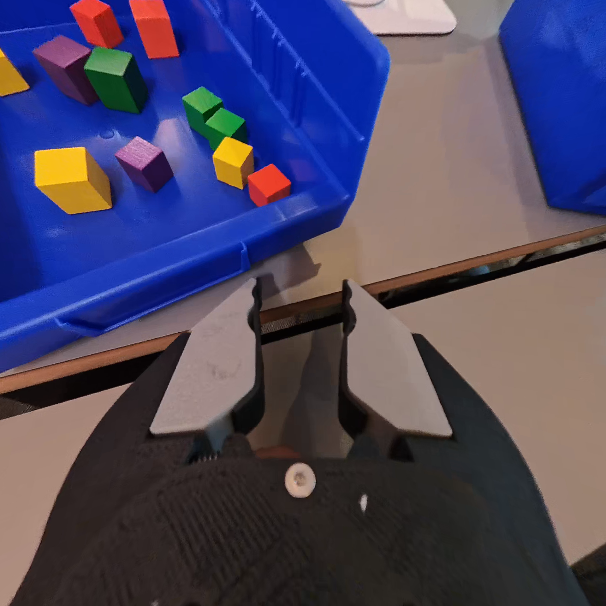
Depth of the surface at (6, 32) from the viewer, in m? Maybe 0.20 m.
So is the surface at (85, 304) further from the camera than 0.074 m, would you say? Yes
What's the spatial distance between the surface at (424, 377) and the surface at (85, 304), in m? roughly 0.13 m
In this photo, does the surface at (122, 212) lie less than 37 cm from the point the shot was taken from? Yes
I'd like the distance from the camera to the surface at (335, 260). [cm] Looks like 18 cm.
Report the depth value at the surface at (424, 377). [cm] Estimated at 8 cm.
